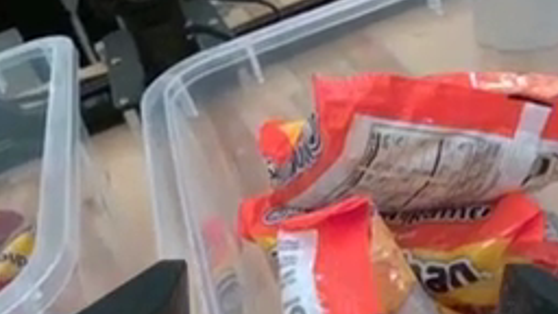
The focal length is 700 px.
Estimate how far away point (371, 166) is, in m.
0.221
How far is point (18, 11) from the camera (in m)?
1.010
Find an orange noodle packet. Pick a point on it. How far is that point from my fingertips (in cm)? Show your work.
Where the fingertips would meet: at (352, 284), depth ≈ 10.9 cm
Orange noodle packet: at (454, 138), depth ≈ 21.9 cm
Ahead = object depth − fingertip depth = 21.9 − 10.9 = 11.0 cm
Right of the fingertips ≈ 4.3 cm
Down from the fingertips ≈ -2.7 cm
Distance = √(ahead² + right² + down²) = √(11.0² + 4.3² + (-2.7)²) = 12.1 cm
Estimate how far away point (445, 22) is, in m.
0.327
